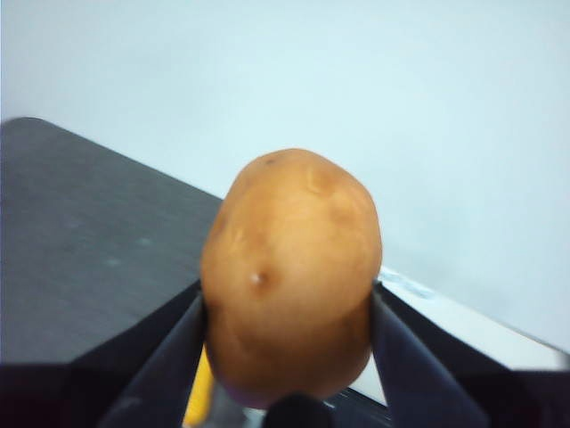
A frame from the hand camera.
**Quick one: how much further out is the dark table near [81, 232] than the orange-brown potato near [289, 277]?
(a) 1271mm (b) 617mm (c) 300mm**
b

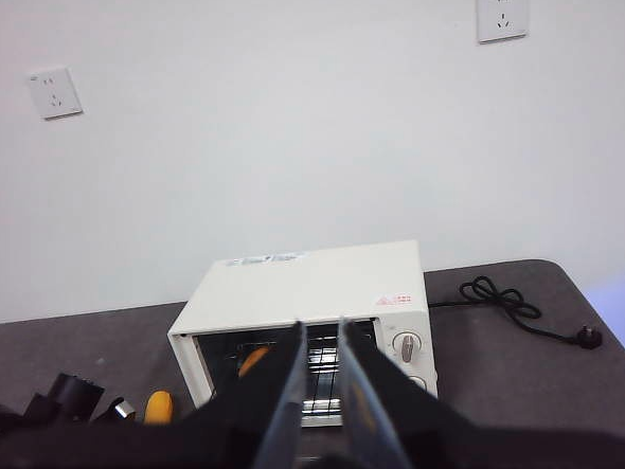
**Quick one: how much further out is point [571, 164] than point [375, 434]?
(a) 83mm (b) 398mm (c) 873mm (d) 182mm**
c

